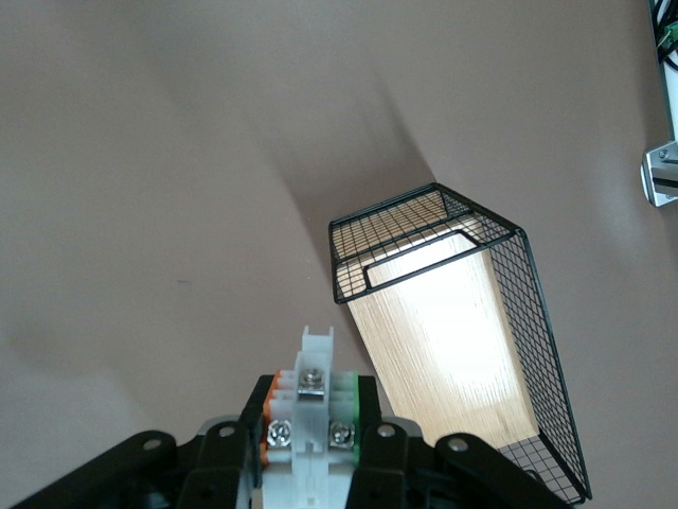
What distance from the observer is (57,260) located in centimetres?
56.0

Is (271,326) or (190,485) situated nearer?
(190,485)

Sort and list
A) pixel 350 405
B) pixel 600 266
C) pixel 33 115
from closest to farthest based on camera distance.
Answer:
pixel 350 405 → pixel 33 115 → pixel 600 266

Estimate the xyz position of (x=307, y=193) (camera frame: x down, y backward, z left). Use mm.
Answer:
(-87, -546, 46)

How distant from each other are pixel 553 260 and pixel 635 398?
30.2 cm

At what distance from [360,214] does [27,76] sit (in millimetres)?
438

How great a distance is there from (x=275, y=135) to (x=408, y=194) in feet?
0.620

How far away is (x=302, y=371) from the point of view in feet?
0.427

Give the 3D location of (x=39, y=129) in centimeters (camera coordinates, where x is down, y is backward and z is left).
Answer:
(-16.1, -50.8, 37.8)

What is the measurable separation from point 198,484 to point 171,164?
50.8 centimetres

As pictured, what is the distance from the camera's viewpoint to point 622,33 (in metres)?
0.503

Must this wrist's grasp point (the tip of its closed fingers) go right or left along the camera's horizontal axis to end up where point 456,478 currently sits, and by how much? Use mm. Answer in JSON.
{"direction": "right", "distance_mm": 39}

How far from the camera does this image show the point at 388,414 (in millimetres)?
576

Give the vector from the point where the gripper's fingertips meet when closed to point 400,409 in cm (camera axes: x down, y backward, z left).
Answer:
(11.1, -30.7, -7.8)

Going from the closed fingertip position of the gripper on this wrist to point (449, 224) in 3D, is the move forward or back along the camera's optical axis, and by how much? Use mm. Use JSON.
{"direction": "forward", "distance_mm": 238}

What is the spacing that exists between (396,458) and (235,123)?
0.490 metres

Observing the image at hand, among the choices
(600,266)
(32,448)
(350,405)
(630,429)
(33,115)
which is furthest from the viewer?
(630,429)

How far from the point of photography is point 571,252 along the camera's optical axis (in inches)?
23.19

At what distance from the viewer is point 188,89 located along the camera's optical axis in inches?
19.72

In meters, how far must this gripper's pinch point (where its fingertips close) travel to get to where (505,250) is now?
0.278

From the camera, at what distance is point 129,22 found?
476 mm

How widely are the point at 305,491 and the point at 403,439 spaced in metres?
0.037

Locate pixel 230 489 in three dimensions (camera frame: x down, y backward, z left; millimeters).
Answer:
(49, -86, 24)

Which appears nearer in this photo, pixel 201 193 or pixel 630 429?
pixel 201 193

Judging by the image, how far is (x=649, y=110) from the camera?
20.99 inches

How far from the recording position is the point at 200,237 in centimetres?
55.8

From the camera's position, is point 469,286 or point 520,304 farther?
point 469,286
